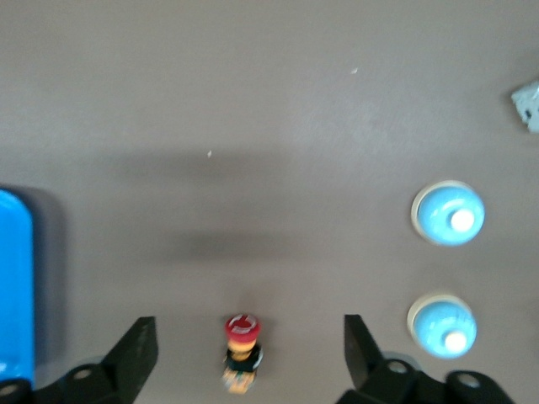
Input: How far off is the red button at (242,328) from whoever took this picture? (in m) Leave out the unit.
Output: 0.345
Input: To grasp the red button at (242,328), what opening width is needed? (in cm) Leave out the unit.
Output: 3.7
